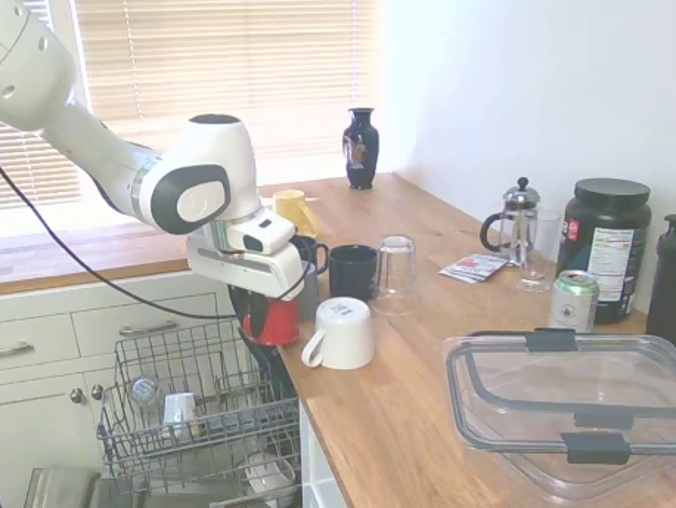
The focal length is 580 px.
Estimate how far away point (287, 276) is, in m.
0.793
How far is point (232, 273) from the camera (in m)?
0.862
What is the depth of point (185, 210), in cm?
70.7
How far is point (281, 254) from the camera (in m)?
0.788
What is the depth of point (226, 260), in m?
0.856
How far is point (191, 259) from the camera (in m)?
0.907
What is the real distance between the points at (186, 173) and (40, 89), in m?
0.195
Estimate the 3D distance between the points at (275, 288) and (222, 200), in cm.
15.7
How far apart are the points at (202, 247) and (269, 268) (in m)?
0.127
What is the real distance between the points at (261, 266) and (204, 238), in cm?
10.6
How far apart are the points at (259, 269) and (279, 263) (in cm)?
4.9
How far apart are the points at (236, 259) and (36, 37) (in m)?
0.400
